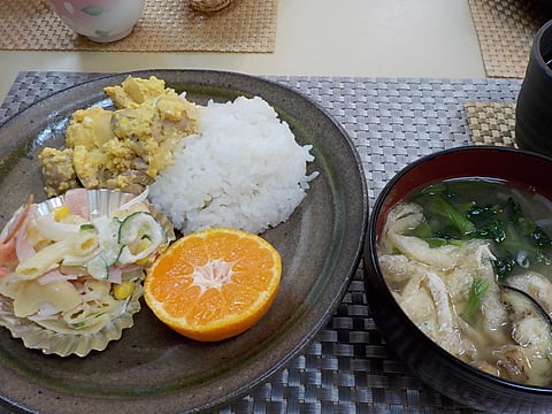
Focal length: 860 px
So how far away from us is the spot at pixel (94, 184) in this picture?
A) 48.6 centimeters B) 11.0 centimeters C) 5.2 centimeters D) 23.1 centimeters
A) 48.6 centimeters
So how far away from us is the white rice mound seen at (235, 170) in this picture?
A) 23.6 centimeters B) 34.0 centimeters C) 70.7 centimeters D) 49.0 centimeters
D) 49.0 centimeters
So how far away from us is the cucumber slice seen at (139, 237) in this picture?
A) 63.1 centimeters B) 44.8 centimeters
B) 44.8 centimeters
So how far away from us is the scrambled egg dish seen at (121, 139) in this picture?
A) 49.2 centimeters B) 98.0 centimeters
A) 49.2 centimeters
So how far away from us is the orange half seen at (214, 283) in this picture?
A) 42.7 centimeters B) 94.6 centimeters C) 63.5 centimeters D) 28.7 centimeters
A) 42.7 centimeters
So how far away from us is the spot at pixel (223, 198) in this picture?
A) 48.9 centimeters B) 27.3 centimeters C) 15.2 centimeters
A) 48.9 centimeters
